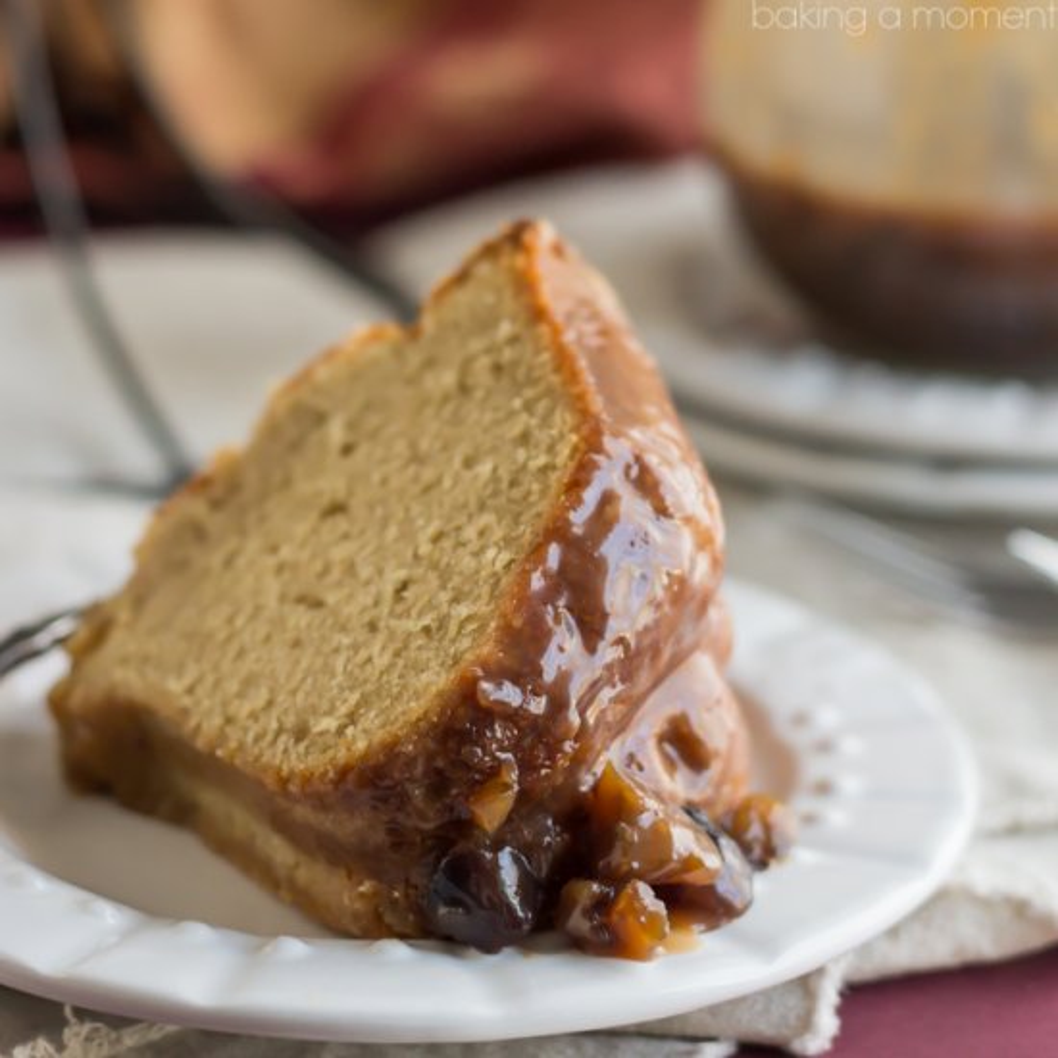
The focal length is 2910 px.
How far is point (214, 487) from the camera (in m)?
0.441
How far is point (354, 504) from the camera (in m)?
0.414
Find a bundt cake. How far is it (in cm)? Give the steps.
Location: (445, 633)
Edge pixels: (341, 928), (572, 252)
Apparent size = √((572 - 341)² + (928 - 252)²) = 714 px
Actual size ≈ 9.5 cm
Distance = focal length · actual size / apparent size = 2910 · 9.5 / 714 = 38.7 cm
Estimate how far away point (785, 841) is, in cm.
38.9
